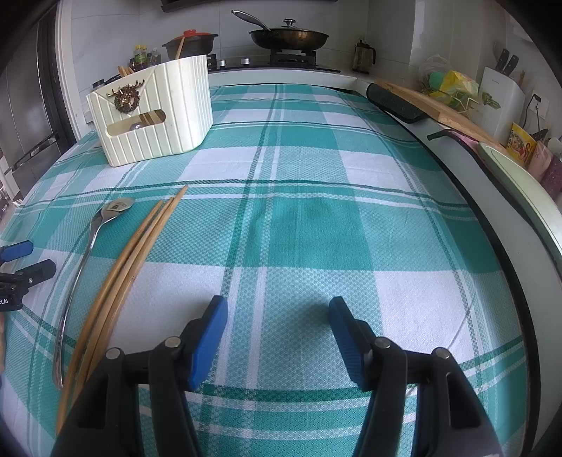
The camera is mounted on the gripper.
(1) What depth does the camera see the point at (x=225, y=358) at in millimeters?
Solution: 103
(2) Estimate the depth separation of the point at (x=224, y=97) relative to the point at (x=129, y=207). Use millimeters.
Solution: 263
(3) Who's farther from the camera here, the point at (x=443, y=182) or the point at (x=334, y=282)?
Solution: point at (x=443, y=182)
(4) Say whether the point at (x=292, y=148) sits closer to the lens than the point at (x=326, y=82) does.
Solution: yep
